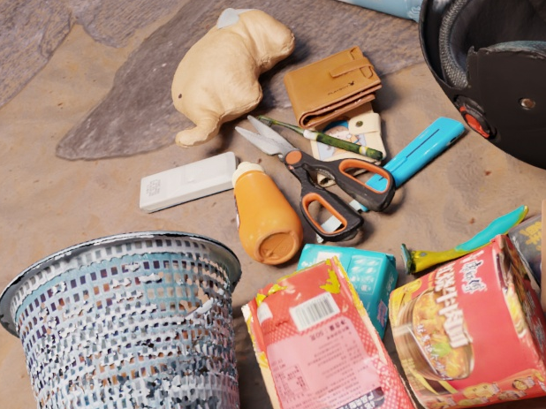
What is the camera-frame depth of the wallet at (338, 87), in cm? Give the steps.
Opposite edges: (291, 105), (376, 72)
Real span across the view: about 10.9 cm
Span in pixels = sqrt((376 - 291)^2 + (105 - 72)^2) = 91 px
Focal length: about 810 px
Depth = focal length * real span / span in pixels = 810 * 10.9 / 91 = 97.0 cm
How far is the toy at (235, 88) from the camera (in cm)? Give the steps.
Opposite edges: (265, 12), (177, 144)
Real span across the view: about 20.2 cm
Span in pixels = sqrt((265 - 177)^2 + (144 - 12)^2) = 159 px
Depth = focal length * real span / span in pixels = 810 * 20.2 / 159 = 102.9 cm
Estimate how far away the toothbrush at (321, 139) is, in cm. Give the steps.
Opposite edges: (255, 116), (383, 158)
Real span across the view: about 15.5 cm
Span in pixels = sqrt((383 - 255)^2 + (158 - 116)^2) = 135 px
Depth = focal length * real span / span in pixels = 810 * 15.5 / 135 = 93.0 cm
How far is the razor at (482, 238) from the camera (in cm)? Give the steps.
Opposite edges: (403, 258), (524, 217)
Real span across the view: about 12.5 cm
Span in pixels = sqrt((524 - 403)^2 + (258 - 217)^2) = 128 px
Depth = focal length * real span / span in pixels = 810 * 12.5 / 128 = 79.1 cm
